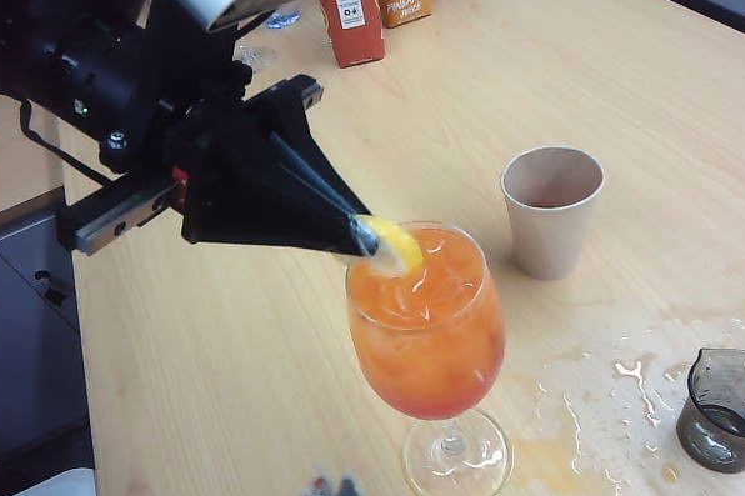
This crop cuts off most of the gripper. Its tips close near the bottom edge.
The arm's lateral step to align the jaws with the lemon slice near 398,255 is 0.9 centimeters right.
Distance from the fingertips to the beige paper cup near 553,184: 42.0 centimeters.
Moving straight along its axis, the tool tip reaches the level of the orange-over-red drink near 428,330 after 12.7 centimeters.
Horizontally, the orange-over-red drink near 428,330 is offset from the gripper to the right.
The gripper's remaining advance to be level with the lemon slice near 398,255 is 16.0 centimeters.
